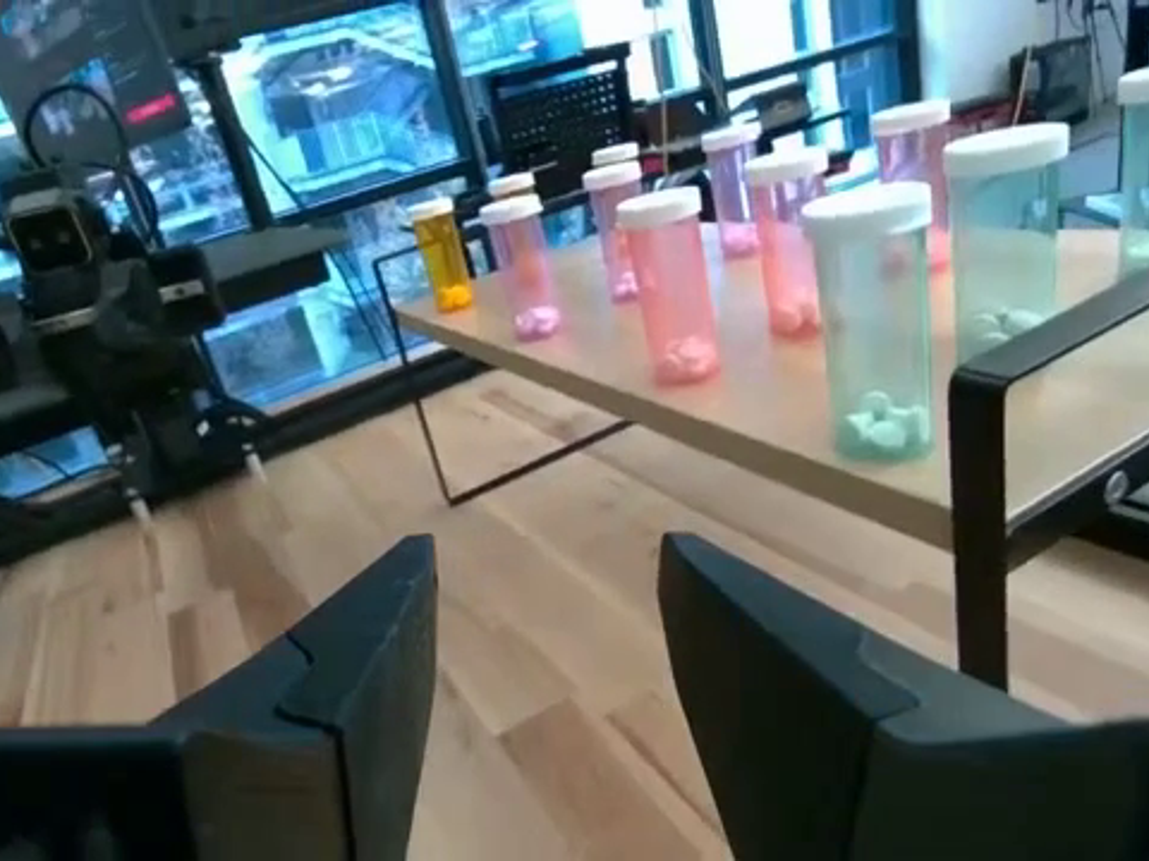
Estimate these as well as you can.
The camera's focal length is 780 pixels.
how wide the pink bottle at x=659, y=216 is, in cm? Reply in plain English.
The width of the pink bottle at x=659, y=216 is 2.2 cm.
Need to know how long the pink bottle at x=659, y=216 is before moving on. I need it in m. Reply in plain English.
Tip to tip, the pink bottle at x=659, y=216 measures about 0.062 m.
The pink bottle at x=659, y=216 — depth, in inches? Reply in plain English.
The depth of the pink bottle at x=659, y=216 is 9.4 in.
